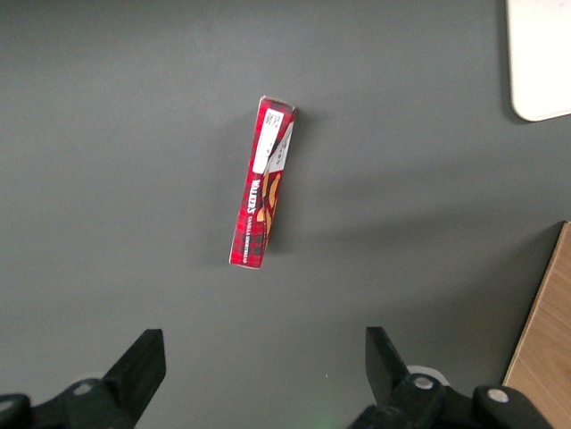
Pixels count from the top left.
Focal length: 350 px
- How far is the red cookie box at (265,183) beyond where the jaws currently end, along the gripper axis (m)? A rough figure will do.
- 0.30 metres
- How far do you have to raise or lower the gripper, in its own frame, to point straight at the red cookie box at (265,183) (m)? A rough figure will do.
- 0.05 metres up
